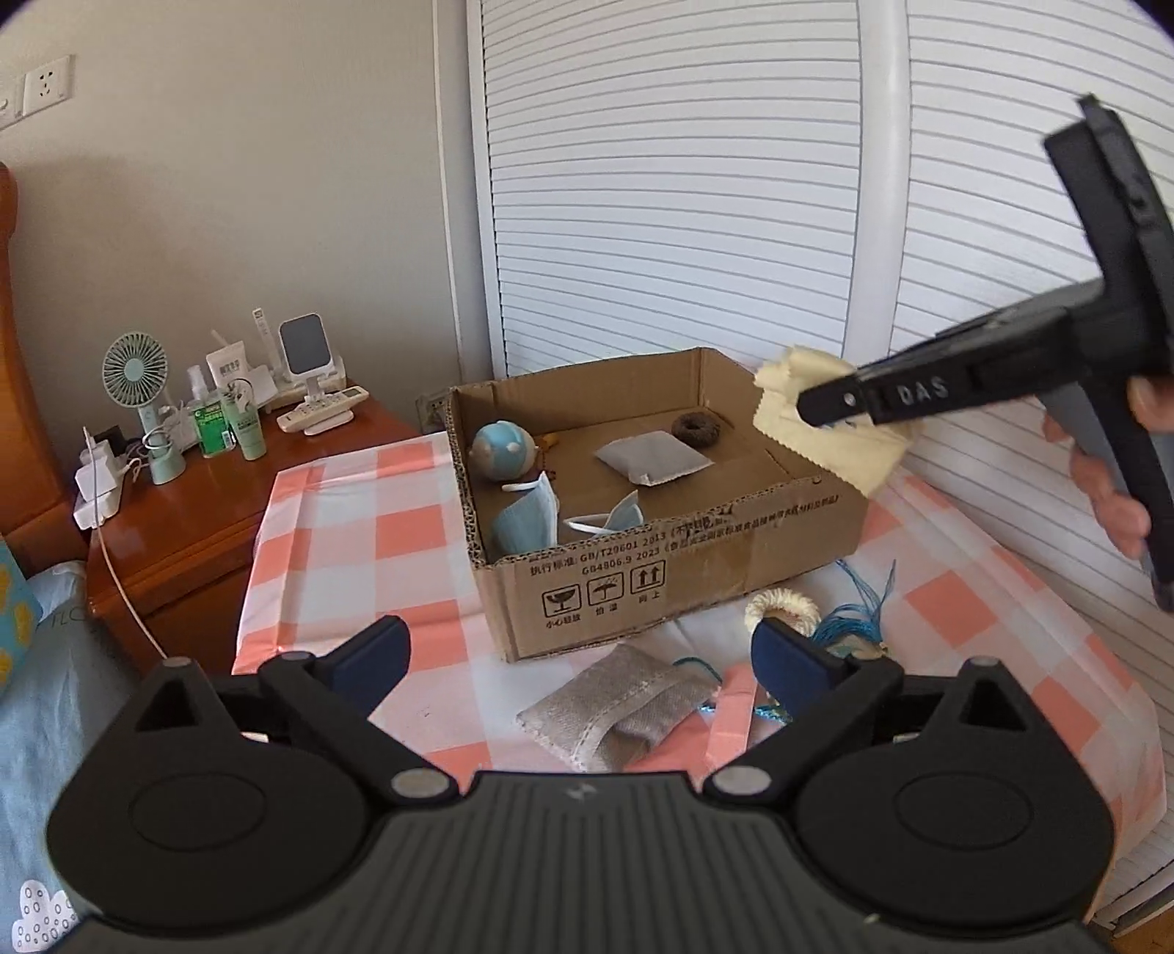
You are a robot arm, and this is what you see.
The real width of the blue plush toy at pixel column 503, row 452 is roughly 4.8 cm.
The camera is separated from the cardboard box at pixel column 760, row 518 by 29.8 cm.
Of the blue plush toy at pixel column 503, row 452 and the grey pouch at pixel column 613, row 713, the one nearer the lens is the grey pouch.
